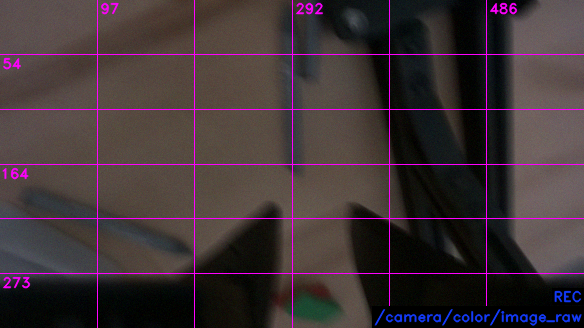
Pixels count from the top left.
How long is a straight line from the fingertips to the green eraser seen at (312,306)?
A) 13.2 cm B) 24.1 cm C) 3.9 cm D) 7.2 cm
A
